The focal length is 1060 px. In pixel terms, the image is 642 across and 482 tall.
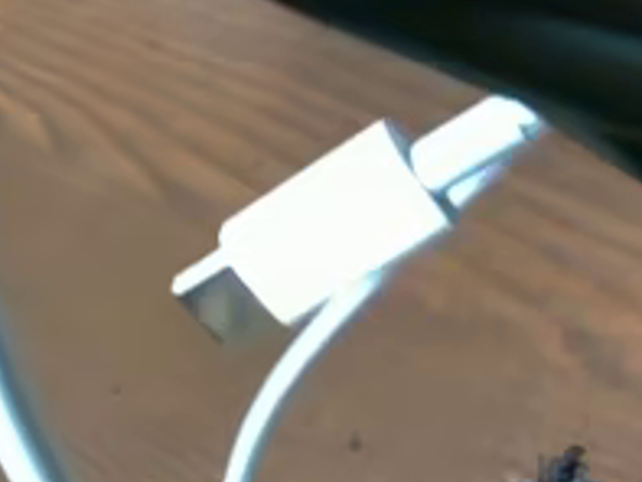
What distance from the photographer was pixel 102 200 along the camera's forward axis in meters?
0.413

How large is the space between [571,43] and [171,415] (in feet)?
0.861

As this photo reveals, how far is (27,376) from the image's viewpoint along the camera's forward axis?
1.200ft

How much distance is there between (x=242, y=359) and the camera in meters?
0.339

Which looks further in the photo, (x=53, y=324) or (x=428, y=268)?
(x=53, y=324)

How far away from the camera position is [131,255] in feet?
1.273

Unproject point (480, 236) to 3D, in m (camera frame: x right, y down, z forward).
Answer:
(0.046, -0.002, 0.336)

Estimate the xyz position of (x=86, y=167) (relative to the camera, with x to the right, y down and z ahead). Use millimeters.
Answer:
(-98, -30, 430)

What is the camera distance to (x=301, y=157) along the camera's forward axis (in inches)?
15.21

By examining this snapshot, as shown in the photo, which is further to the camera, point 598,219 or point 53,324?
point 53,324

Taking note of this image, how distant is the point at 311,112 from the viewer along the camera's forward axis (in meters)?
0.400

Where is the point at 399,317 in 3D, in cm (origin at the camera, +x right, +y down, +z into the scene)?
(2.2, 2.3, 32.8)

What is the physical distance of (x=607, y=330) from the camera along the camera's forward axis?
0.302 meters

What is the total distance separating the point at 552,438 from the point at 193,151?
18.4cm

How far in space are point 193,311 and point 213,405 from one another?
0.121 ft

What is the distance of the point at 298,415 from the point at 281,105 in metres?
0.135

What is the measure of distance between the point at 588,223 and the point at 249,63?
16.4 centimetres

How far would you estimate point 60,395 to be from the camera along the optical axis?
1.176ft

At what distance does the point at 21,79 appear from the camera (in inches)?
19.28

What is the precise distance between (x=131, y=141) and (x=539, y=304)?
188 millimetres
